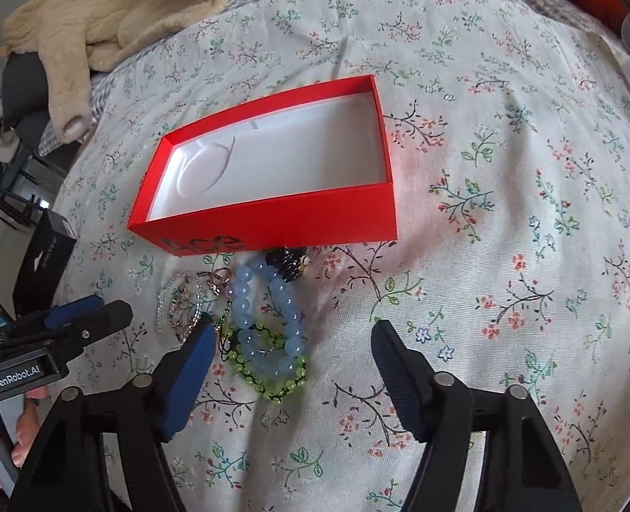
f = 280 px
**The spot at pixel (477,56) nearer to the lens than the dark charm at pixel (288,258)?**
No

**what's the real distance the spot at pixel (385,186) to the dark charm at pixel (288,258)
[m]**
Approx. 0.088 meters

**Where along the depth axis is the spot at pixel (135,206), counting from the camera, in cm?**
Approx. 17.3 centimeters

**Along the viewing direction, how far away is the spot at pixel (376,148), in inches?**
Approx. 5.6 inches

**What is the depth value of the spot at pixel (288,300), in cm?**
Approx. 17.9 centimeters

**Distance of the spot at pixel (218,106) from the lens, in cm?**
Approx. 26.8 centimeters

